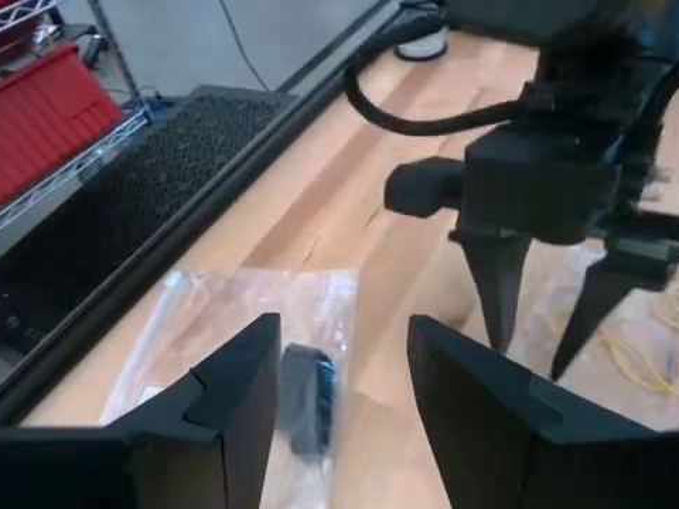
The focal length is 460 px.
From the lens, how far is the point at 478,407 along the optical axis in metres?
0.07

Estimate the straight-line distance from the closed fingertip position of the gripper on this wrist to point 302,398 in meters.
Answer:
0.17

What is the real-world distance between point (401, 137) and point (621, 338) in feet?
0.87

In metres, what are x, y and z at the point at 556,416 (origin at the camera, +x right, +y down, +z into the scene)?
(0.029, 0.022, 0.063)

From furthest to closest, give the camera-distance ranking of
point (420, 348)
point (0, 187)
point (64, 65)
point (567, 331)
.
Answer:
point (64, 65) → point (0, 187) → point (567, 331) → point (420, 348)

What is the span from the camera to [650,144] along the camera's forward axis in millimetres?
207

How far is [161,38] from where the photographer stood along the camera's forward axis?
2.71 metres

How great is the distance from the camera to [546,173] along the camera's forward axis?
171 millimetres

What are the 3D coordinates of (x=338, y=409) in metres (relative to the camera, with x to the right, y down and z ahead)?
(-0.001, 0.094, 0.278)

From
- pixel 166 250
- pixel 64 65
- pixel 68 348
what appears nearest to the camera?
pixel 68 348

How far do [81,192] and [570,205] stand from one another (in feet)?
2.43

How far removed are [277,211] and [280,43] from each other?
2.35 meters

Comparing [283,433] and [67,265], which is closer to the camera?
[283,433]

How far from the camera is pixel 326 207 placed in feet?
1.33

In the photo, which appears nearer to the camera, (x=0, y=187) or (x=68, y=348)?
(x=68, y=348)

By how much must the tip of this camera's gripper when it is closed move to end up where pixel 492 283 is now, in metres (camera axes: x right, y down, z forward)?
(0.079, -0.005, 0.141)

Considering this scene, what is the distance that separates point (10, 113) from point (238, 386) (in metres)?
1.27

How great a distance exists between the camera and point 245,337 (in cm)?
8.9

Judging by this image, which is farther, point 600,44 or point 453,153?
point 453,153

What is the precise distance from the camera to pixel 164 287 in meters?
0.35

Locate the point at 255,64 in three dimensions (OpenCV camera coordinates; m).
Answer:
(-0.435, -0.973, 2.321)

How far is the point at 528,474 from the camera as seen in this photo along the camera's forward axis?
0.06 meters

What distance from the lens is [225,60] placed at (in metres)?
2.41

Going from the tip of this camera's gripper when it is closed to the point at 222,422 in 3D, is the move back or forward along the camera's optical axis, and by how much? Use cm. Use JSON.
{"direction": "back", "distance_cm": 5.2}

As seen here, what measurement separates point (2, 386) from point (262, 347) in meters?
0.30

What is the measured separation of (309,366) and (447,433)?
20.0cm

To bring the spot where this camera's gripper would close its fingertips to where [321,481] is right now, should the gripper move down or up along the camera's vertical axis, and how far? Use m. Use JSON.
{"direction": "down", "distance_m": 0.106}
